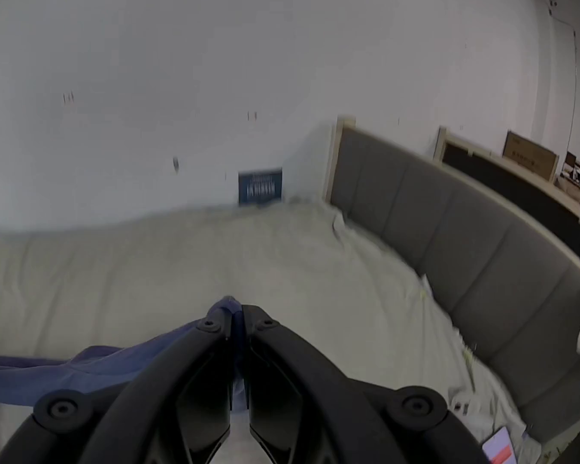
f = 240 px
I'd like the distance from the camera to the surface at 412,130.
It's 110.7 cm away.

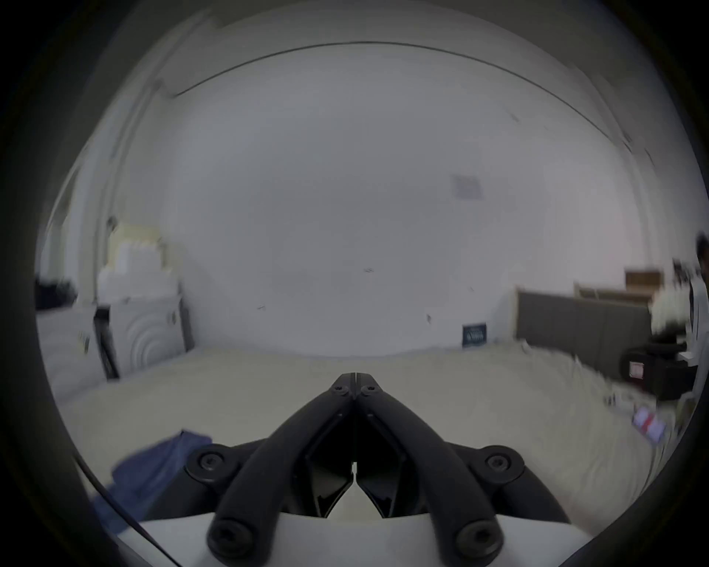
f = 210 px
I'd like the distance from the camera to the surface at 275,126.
It's 111.5 cm away.

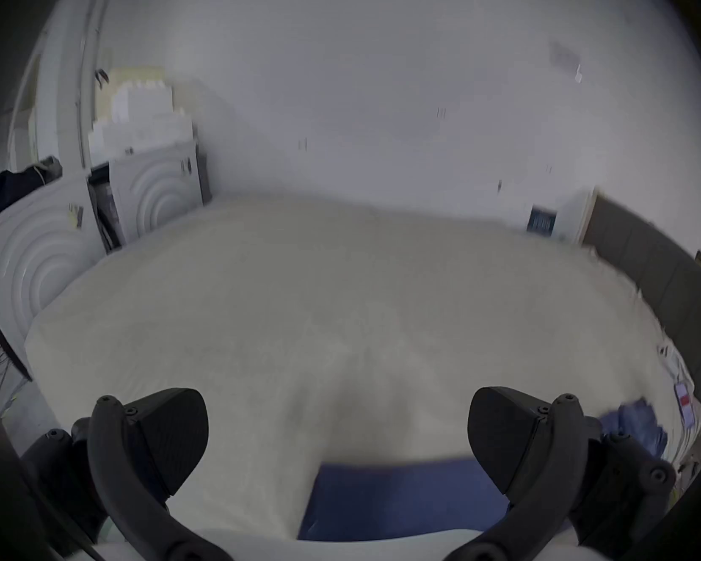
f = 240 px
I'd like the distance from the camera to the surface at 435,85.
It's 78.0 cm away.

